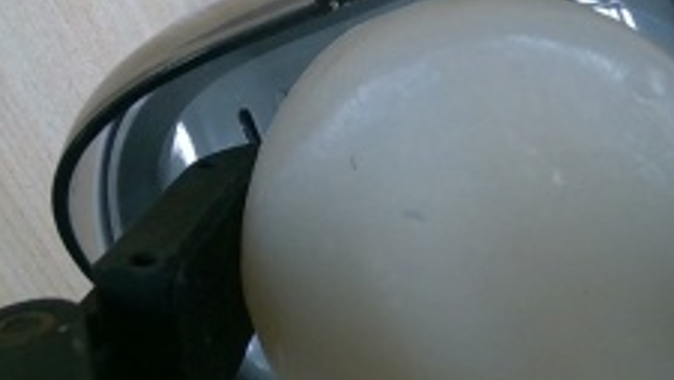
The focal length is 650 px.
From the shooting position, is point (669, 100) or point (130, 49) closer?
point (669, 100)

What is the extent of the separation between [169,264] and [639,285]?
52mm

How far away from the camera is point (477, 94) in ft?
0.225

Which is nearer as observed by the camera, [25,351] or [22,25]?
[25,351]

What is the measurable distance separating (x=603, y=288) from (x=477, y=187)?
19mm

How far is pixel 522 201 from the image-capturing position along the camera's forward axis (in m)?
0.071

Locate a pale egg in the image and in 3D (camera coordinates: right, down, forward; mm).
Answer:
(498, 237), at (18, 5, 72)

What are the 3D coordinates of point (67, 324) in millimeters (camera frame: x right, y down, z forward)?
(-26, 13, 69)

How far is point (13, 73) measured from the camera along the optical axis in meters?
0.152

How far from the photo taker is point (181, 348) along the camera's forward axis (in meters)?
0.071

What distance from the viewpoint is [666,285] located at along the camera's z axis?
73 millimetres

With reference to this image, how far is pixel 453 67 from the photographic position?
6.9 cm

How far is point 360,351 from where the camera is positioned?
0.079m

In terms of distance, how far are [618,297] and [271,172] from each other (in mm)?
43

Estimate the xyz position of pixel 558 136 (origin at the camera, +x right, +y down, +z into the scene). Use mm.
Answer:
(24, -6, 69)

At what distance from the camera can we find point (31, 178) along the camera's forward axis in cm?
16.0

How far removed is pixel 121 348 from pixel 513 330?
0.140 feet

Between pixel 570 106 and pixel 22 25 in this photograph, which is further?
pixel 22 25
